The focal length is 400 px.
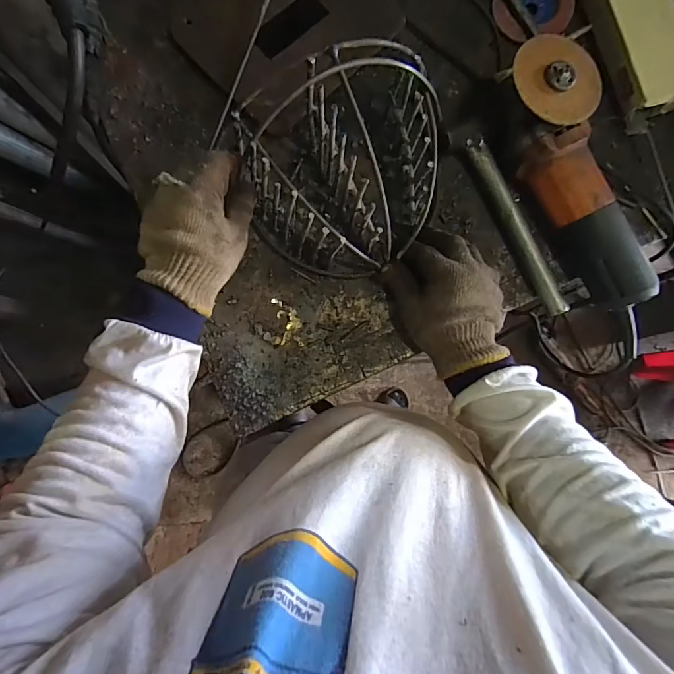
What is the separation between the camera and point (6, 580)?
224 mm

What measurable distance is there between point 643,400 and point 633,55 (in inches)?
51.31

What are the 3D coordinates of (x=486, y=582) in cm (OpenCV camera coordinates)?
(8.2, 13.4, 22.6)

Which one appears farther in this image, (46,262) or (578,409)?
(578,409)

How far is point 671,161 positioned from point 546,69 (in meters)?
0.242

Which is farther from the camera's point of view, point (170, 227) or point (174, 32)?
point (174, 32)

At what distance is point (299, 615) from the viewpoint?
0.188 meters

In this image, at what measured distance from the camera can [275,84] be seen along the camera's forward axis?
432 mm

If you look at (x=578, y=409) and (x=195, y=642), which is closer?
(x=195, y=642)

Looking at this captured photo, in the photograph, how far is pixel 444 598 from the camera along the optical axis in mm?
216

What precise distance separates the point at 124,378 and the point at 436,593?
25.6cm

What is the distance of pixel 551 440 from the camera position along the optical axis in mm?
329

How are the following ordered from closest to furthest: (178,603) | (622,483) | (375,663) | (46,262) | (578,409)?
(375,663)
(178,603)
(622,483)
(46,262)
(578,409)

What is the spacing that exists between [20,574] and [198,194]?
0.897 feet

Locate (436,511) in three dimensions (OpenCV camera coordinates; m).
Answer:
(0.066, 0.116, 0.273)

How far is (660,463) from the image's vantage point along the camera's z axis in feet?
4.586

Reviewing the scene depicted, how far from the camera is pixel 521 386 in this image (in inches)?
14.07

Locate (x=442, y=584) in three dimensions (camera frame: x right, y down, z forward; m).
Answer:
(0.057, 0.134, 0.223)

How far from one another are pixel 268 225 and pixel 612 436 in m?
1.460

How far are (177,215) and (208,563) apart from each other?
254mm

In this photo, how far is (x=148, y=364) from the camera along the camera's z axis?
31.1cm

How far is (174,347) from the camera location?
1.057ft

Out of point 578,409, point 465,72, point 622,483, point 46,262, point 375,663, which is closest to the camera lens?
point 375,663
